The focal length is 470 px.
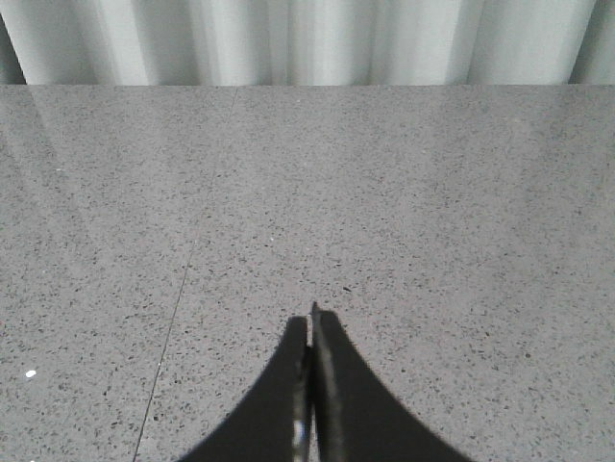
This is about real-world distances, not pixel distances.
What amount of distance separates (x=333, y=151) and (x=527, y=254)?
8.46 inches

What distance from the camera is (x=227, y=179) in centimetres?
46.1

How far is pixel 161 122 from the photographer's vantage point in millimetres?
547

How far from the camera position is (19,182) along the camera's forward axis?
456 mm

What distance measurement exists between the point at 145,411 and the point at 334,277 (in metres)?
0.158

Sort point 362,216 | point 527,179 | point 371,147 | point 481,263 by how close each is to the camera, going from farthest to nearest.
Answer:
point 371,147 > point 527,179 > point 362,216 > point 481,263

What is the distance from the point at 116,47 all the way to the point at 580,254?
565 mm

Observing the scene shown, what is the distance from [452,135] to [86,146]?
39.6 cm

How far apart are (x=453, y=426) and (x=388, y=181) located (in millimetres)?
242

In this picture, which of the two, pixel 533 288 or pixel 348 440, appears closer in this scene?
pixel 348 440

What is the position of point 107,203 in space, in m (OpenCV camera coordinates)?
(-0.179, -0.015, 0.431)

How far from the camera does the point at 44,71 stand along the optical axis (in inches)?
24.54

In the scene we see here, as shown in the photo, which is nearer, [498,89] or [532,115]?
[532,115]

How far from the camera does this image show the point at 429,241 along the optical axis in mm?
394

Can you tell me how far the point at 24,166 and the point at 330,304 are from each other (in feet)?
1.135

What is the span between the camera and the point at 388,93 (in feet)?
2.004

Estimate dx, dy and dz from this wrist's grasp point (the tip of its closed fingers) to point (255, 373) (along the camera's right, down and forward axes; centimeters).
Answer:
(-3.4, 6.5, 18.2)

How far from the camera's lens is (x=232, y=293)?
349 millimetres

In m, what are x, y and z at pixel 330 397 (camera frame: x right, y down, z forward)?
(0.004, 0.029, 0.078)

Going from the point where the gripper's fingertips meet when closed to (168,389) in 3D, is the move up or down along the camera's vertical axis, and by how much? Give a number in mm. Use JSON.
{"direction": "down", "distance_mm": 71}

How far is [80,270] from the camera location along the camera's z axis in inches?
14.40

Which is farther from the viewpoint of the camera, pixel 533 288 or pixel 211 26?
pixel 211 26

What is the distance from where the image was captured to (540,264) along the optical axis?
37.3 centimetres

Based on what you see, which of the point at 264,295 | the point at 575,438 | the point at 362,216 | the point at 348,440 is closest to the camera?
the point at 348,440

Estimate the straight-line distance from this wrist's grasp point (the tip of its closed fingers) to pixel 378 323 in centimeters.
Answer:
22.1

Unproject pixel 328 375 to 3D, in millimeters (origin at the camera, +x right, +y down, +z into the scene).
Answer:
(4, 28, 85)

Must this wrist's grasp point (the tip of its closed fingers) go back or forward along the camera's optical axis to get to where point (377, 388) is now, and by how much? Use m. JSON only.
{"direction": "back", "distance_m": 0.037}
